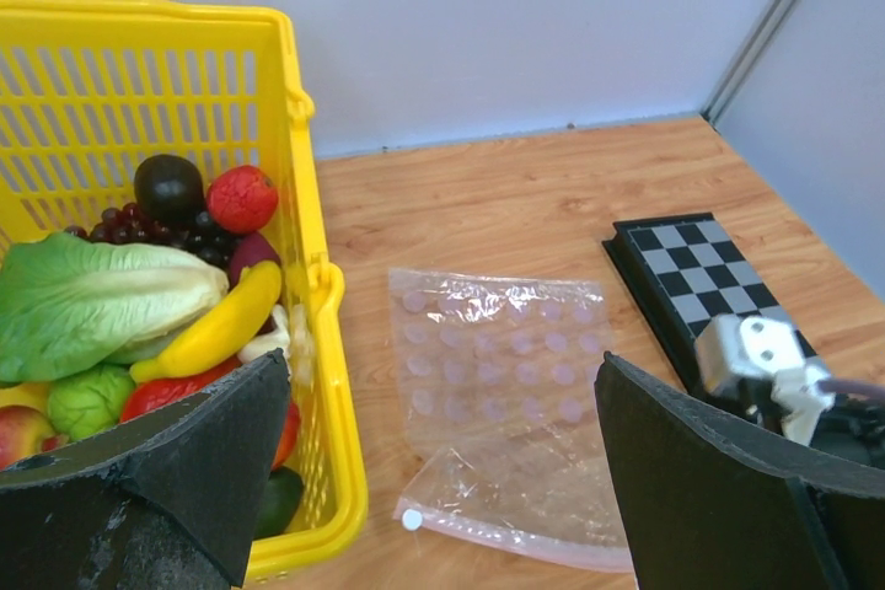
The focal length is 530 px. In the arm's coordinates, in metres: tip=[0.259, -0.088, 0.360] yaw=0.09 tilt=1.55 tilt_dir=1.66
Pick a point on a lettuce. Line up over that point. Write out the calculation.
Lettuce: pixel (80, 300)
Spot straight below the gripper: (384, 586)
Gap right in the image ≈ -0.243 m
Gap up in the image ≈ 0.159 m
Image right, in the arm's axes = (cos(yaw), sin(yaw)) = (cos(0.09), sin(0.09)) = (0.996, 0.090)
Image up, in the arm's axes = (-sin(yaw), cos(yaw)) = (-0.090, 0.996)
Move = gap right × image right + gap up × image up = -0.243 × (0.996, 0.090) + 0.159 × (-0.090, 0.996) = (-0.256, 0.136) m
Goal = tip + move = (0.259, -0.088) + (-0.256, 0.136) = (0.003, 0.048) m
Length of the move = √((-0.256)² + 0.136²) = 0.290 m
Already lined up (within 0.02 m)? 0.290 ≥ 0.02, so no
